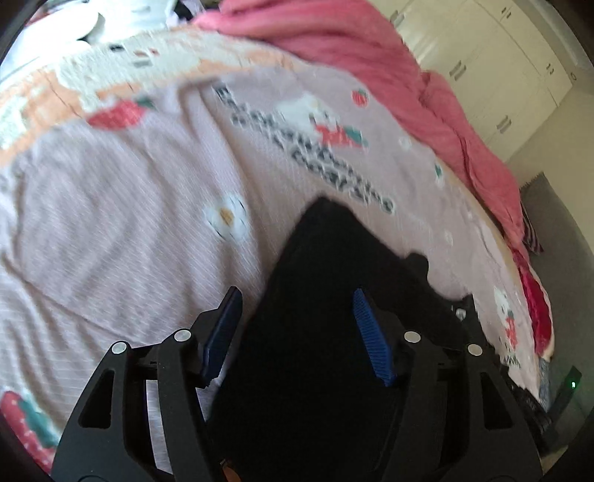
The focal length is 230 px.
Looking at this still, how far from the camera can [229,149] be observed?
6.84 inches

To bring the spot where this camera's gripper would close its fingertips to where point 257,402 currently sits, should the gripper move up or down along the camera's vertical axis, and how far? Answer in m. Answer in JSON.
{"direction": "down", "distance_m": 0.050}

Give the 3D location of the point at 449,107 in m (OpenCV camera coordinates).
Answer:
(0.681, -0.578, 0.732)

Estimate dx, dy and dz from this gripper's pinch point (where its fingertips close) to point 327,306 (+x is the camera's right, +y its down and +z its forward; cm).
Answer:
(1.9, 0.9, 0.5)

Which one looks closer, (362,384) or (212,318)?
(212,318)

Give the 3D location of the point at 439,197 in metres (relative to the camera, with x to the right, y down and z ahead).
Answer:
(0.302, -0.082, 0.411)

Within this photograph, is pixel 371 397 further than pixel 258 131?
No

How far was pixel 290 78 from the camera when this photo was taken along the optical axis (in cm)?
34.4

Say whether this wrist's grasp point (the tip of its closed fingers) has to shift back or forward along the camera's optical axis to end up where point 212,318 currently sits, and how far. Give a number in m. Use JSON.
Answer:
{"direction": "back", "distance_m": 0.044}

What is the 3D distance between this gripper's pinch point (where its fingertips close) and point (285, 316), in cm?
1.3

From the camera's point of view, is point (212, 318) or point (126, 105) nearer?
point (212, 318)

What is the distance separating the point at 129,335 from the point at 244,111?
0.25 metres

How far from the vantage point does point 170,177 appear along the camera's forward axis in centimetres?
14.3

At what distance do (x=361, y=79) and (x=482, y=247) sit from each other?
24.97 inches

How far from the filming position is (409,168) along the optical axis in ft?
1.23

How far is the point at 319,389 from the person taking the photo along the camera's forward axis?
4.25 inches

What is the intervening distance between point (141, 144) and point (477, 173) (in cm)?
112.3

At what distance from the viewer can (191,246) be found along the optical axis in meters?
0.13

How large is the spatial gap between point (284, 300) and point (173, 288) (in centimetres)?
6.4

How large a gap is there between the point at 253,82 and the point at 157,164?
0.786 ft

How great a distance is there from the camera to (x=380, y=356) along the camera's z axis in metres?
0.07

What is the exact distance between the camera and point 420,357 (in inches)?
2.39

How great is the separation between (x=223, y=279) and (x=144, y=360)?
0.07 m

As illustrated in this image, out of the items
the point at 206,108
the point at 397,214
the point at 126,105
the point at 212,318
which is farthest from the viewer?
the point at 397,214

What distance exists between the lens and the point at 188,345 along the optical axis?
68 mm

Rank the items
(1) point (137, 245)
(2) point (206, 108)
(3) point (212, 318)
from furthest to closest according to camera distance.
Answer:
(2) point (206, 108) > (1) point (137, 245) > (3) point (212, 318)

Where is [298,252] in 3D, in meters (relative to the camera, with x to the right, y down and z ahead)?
(0.001, 0.011, 0.150)
